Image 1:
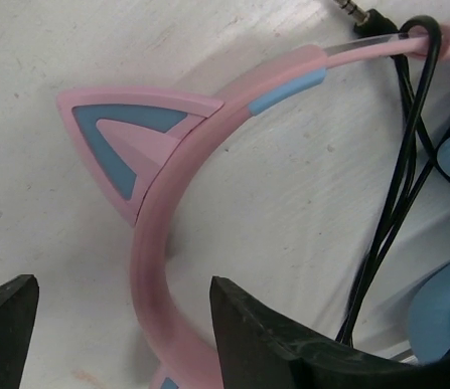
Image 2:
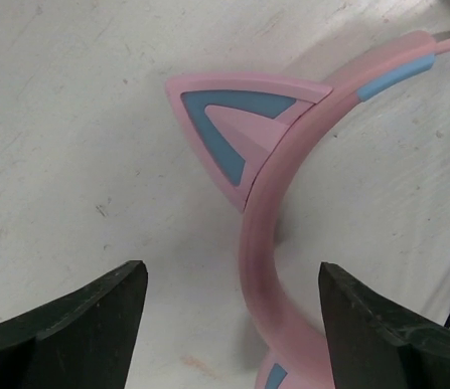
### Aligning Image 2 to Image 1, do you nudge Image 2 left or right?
left

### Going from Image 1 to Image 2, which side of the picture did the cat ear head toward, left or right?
right

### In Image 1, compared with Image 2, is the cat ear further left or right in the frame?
left

